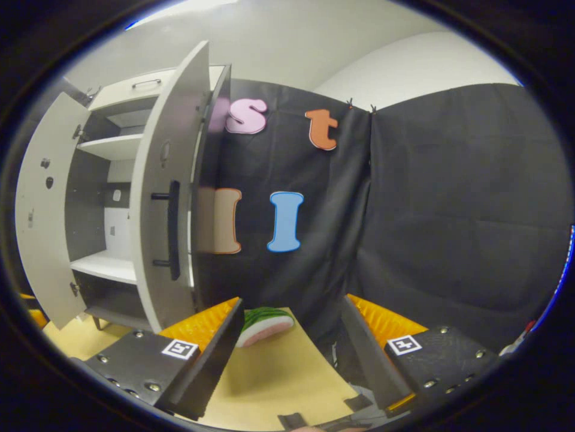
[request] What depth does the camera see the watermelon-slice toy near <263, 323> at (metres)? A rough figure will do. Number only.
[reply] 0.59
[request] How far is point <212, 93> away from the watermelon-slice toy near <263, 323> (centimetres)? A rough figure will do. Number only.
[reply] 86
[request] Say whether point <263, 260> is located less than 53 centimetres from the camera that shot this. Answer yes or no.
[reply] No.
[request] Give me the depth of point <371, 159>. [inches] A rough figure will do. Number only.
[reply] 38
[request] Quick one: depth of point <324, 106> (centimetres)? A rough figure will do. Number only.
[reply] 89
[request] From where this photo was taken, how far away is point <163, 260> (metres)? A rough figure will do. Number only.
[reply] 0.24
